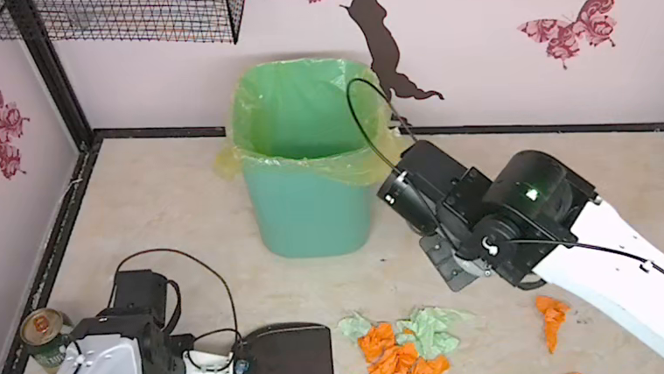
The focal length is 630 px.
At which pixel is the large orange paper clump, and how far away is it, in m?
(394, 362), 0.921 m
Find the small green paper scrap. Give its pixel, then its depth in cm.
(358, 323), 95.6 cm
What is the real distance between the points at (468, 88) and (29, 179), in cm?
80.5
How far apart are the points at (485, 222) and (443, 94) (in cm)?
80.0
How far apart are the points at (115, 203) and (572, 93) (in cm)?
87.8
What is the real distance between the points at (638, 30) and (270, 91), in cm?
67.0
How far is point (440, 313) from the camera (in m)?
0.978
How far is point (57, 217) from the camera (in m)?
1.169
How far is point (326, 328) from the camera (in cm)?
97.2
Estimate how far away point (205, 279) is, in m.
0.765
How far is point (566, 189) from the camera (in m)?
0.478
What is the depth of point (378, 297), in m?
1.006
